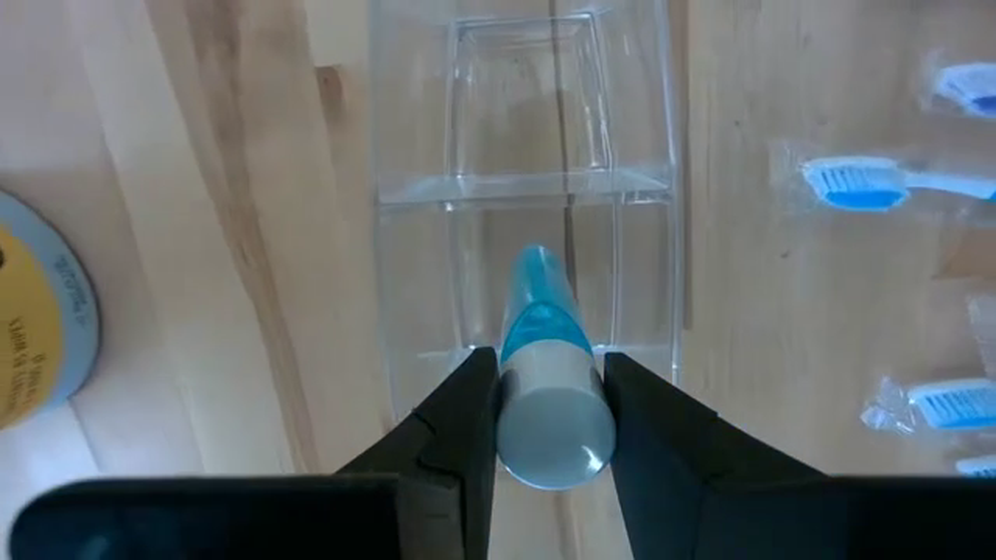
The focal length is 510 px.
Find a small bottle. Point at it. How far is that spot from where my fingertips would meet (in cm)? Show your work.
Where the fingertips would meet: pixel (549, 370), depth ≈ 11.0 cm
Small bottle: pixel (554, 420), depth ≈ 8.6 cm
Ahead = object depth − fingertip depth = 8.6 − 11.0 = -2.4 cm
Right of the fingertips ≈ -0.1 cm
Down from the fingertips ≈ 0.5 cm
Straight-line distance = √(ahead² + right² + down²) = √((-2.4)² + (-0.1)² + 0.5²) = 2.5 cm
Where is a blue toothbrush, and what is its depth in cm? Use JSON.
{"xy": [862, 184], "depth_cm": 18.8}
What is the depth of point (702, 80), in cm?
18.6
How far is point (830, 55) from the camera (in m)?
0.179
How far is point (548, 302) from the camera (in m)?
0.126
